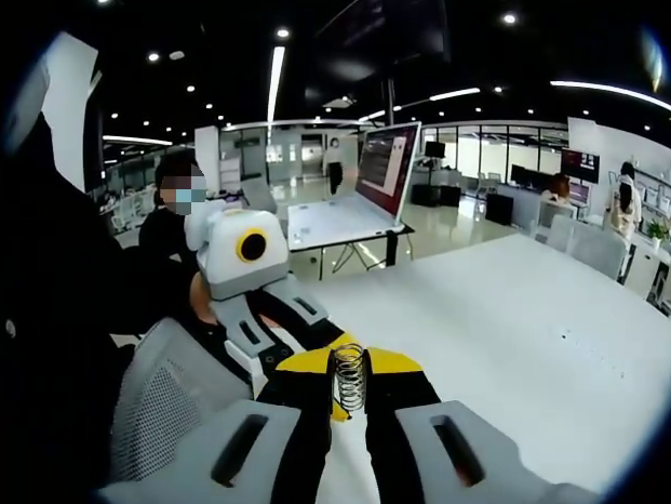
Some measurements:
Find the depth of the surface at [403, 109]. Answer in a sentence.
Looking through the camera, the surface at [403, 109] is about 5.29 metres away.
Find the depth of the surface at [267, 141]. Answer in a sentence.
Looking through the camera, the surface at [267, 141] is about 5.32 metres away.
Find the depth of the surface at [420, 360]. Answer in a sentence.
Looking through the camera, the surface at [420, 360] is about 0.34 metres away.
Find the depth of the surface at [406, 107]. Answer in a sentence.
Looking through the camera, the surface at [406, 107] is about 5.18 metres away.
